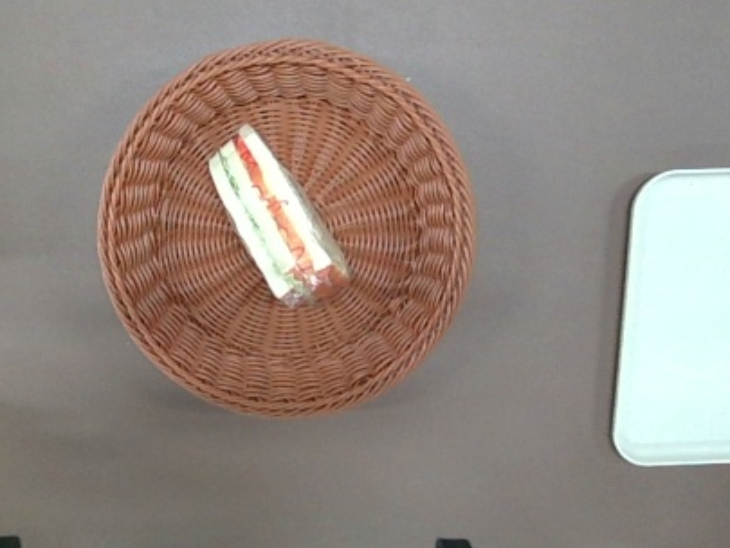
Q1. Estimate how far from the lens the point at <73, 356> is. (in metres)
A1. approximately 0.597 metres

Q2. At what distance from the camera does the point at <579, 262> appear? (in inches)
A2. approximately 24.7 inches

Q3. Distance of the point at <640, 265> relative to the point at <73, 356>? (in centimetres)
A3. approximately 50.3 centimetres

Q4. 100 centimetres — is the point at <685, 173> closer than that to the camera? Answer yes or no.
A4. yes

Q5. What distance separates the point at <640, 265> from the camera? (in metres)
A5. approximately 0.631 metres

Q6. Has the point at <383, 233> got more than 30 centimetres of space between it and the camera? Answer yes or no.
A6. yes

